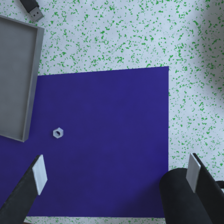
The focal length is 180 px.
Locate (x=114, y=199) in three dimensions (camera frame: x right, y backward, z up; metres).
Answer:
(0.005, -0.299, -0.144)

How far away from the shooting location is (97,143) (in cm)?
27.2

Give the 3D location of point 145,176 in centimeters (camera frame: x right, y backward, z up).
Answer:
(5.2, -27.9, -10.0)

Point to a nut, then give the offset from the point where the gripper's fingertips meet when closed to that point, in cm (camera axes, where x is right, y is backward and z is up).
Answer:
[55,133], offset (-8.7, -13.6, 0.9)

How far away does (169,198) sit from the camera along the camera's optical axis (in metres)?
0.230

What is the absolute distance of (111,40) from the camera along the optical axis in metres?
0.228

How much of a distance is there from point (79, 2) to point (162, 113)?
17.5 cm

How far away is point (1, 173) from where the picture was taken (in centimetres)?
30.9

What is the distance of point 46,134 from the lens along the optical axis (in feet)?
0.911

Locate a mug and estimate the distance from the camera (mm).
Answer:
[189, 203], 204 mm

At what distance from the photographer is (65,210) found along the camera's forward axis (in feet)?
1.043

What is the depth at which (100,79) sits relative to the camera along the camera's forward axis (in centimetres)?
24.4

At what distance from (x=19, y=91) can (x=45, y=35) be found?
0.284 ft

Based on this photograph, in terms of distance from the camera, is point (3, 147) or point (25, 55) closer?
point (25, 55)

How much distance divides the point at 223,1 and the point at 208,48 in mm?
51

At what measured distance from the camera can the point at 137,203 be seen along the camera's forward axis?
296mm

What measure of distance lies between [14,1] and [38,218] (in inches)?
13.59

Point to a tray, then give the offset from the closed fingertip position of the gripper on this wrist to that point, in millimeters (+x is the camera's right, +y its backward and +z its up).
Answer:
[2, 73], offset (-154, -118, 95)
